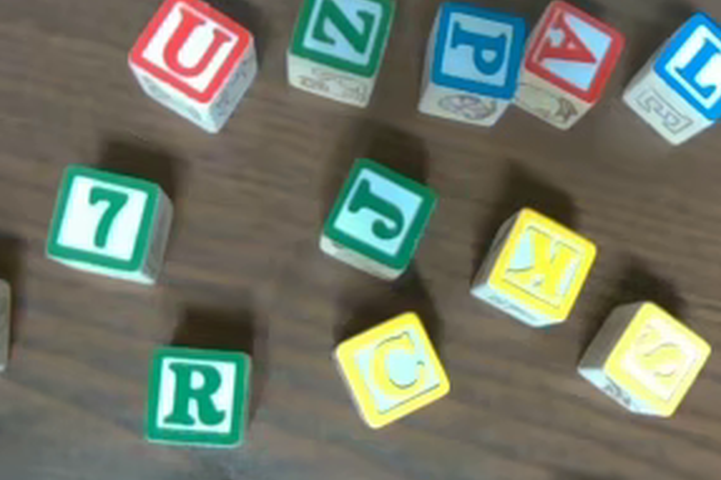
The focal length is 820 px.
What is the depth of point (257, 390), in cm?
28.9
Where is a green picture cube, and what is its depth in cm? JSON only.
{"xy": [383, 212], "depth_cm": 26.9}
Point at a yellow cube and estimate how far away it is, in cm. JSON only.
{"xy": [393, 375], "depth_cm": 26.7}
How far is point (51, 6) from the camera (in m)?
0.285
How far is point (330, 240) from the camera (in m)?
0.271
